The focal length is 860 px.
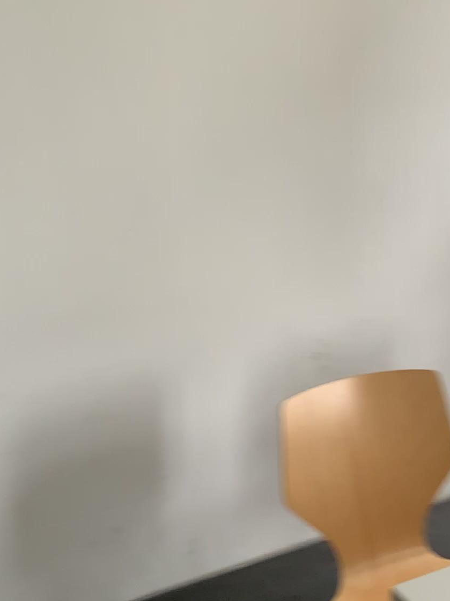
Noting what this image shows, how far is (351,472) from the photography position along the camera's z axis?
192cm

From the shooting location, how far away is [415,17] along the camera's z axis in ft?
7.93

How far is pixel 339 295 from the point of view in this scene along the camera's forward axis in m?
2.56

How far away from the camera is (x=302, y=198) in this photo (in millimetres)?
2418

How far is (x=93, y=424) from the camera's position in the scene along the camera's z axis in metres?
2.32

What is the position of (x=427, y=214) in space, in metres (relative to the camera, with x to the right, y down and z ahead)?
(0.62, -0.26, 2.62)

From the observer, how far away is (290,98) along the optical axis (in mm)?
2318

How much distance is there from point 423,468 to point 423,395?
6.6 inches

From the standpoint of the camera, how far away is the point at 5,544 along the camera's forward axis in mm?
2302

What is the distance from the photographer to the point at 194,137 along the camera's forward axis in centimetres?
222

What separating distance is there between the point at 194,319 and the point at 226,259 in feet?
0.62

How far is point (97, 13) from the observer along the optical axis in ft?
6.65

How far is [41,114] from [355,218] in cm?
97

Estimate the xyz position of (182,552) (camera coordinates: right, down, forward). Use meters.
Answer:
(-0.13, 0.74, 2.56)

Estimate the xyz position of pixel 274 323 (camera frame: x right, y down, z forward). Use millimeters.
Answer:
(144, 66, 2490)
